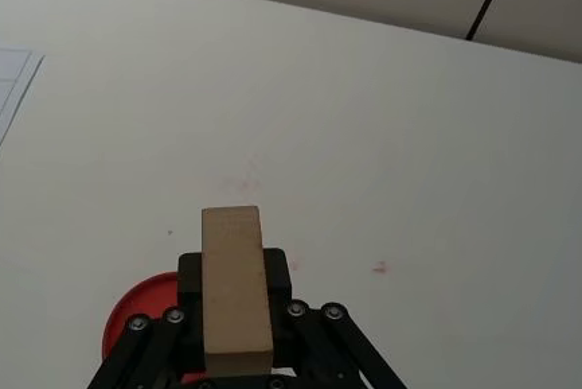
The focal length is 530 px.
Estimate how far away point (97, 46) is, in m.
0.360
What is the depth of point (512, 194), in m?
0.305
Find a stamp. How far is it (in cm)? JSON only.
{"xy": [234, 245], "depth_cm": 15.6}
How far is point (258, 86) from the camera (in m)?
0.349
